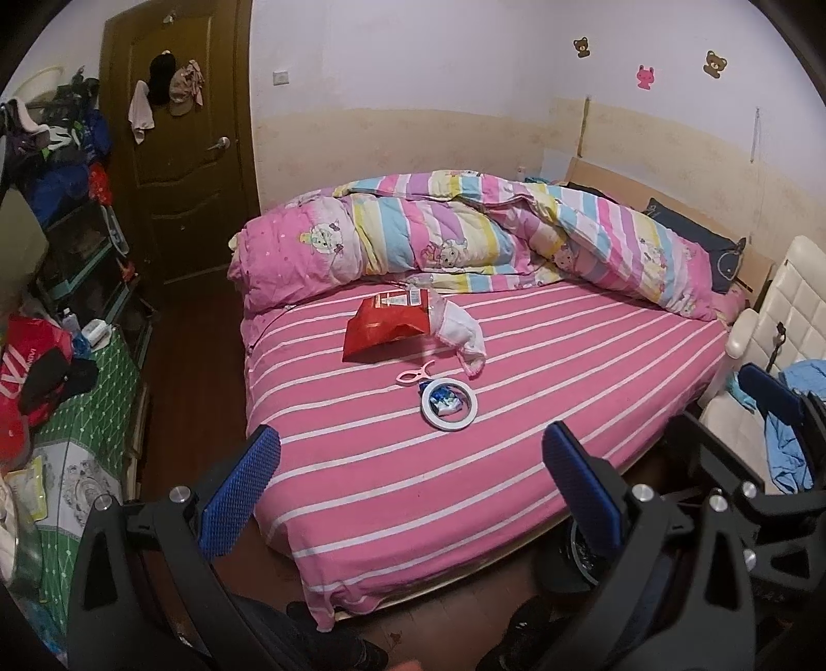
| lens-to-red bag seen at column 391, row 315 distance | 64.6 cm |
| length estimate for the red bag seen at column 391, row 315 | 18.7 cm |
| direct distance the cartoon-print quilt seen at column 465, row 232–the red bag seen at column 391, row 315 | 41.7 cm |
